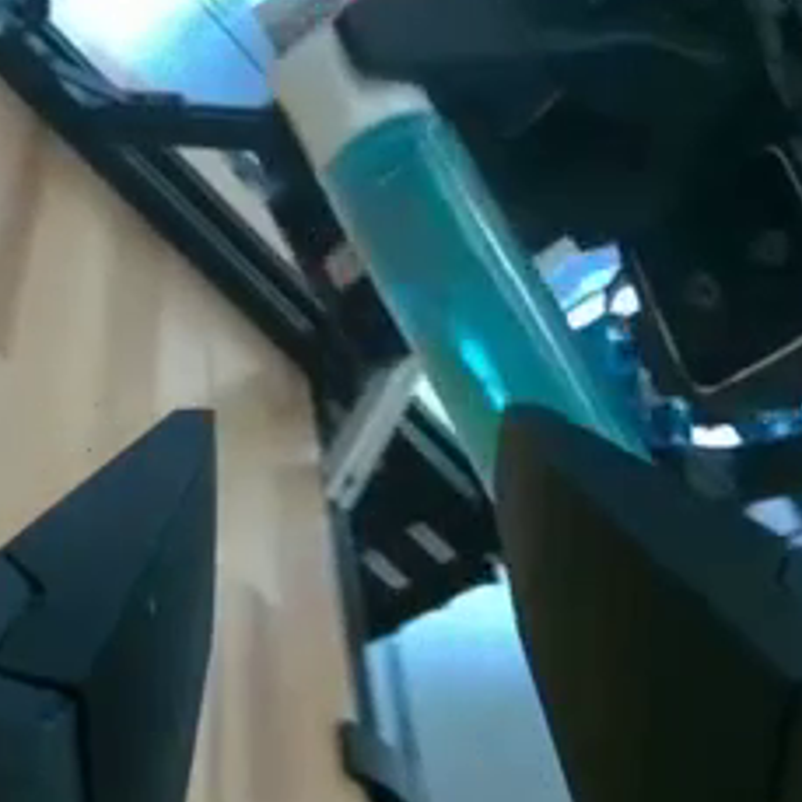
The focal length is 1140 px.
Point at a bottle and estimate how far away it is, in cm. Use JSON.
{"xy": [464, 295], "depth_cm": 17.5}
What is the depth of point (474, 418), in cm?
17.4
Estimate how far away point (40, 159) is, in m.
0.609
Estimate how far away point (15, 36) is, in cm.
62.3
